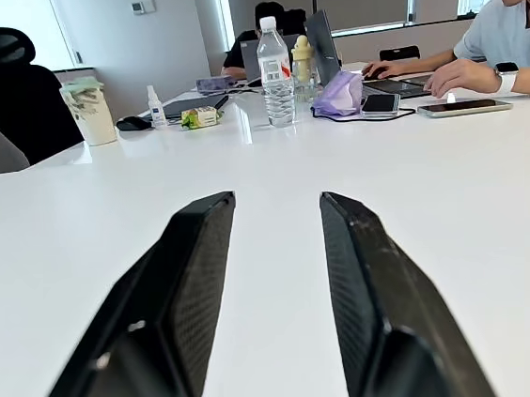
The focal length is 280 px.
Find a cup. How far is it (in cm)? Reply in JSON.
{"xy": [87, 111], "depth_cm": 61.2}
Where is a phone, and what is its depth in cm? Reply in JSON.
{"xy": [465, 109], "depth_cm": 53.0}
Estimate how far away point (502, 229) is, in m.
0.237
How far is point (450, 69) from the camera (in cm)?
60.8
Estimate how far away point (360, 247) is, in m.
0.064
